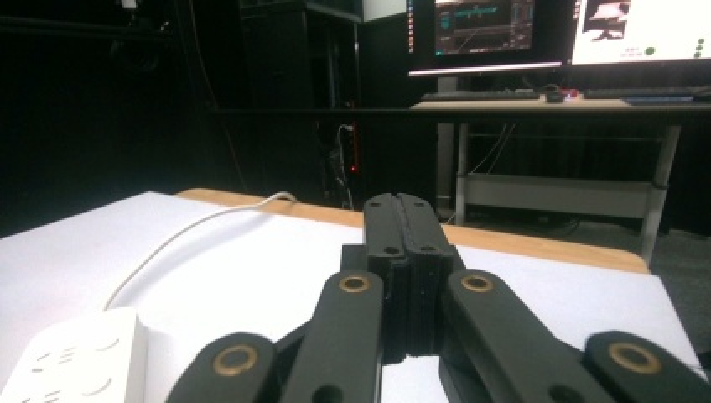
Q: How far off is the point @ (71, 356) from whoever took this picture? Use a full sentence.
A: The z-distance from the camera to the point @ (71, 356) is 25 centimetres.
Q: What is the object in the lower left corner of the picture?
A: A white power strip
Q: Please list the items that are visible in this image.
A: The visible items include a black gripper, a white power strip with a cable, a table with a white covering, a desk, and monitors.
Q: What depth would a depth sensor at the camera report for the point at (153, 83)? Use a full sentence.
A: From the lens, the point at (153, 83) is about 115 centimetres away.
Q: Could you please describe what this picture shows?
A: The picture shows a closed black robotic gripper over a white-covered table, with a white electrical device to one side and a desk with lit screens in the background.
